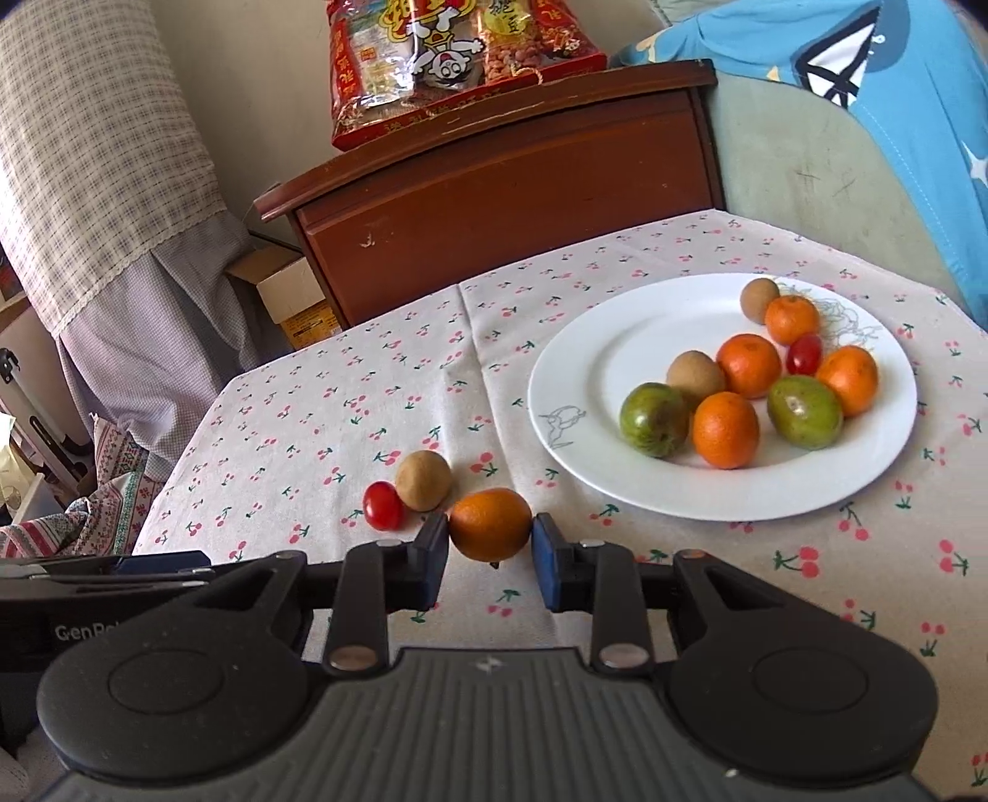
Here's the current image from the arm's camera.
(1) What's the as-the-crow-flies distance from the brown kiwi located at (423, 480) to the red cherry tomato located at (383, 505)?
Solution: 0.02 m
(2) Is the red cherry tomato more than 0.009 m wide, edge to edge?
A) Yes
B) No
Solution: A)
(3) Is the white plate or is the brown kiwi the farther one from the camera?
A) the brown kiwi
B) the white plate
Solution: B)
